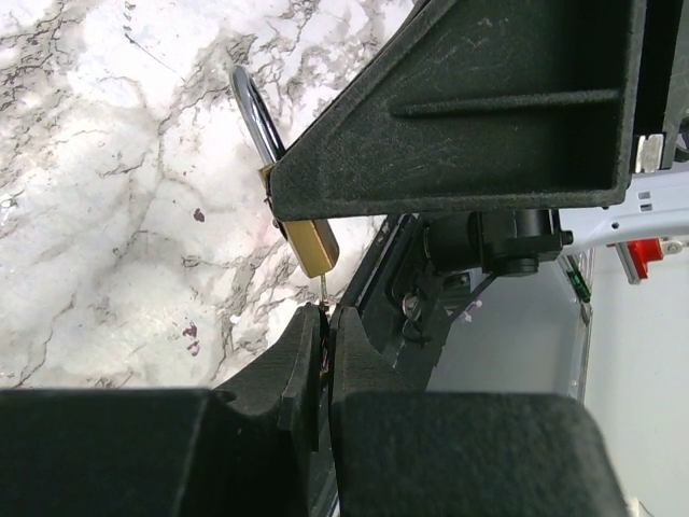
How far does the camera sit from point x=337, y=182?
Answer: approx. 101 millimeters
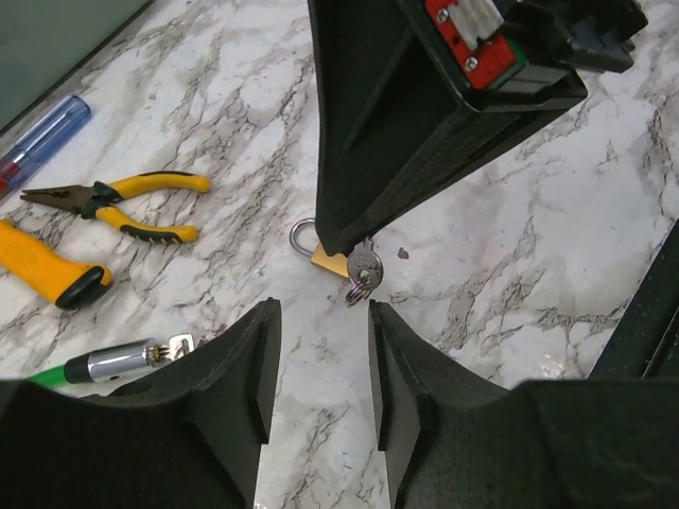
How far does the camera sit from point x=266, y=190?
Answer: approx. 328 millimeters
